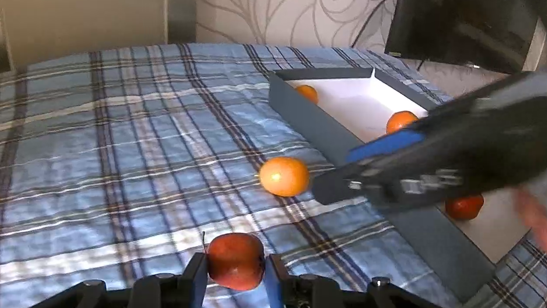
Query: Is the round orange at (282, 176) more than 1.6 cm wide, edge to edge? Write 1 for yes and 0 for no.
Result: 1
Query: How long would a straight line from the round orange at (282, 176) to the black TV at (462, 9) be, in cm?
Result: ~87.3 cm
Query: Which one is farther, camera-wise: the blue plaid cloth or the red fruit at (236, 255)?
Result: the blue plaid cloth
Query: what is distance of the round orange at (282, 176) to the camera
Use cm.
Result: ~24.4 cm
